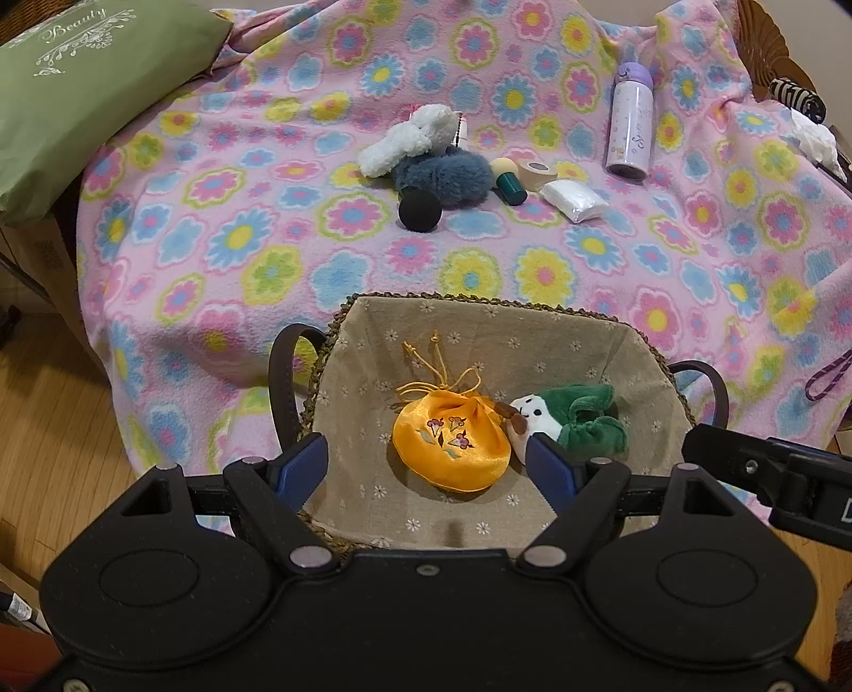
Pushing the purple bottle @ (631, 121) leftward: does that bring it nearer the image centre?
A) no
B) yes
B
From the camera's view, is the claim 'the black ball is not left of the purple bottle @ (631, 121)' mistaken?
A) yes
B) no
A
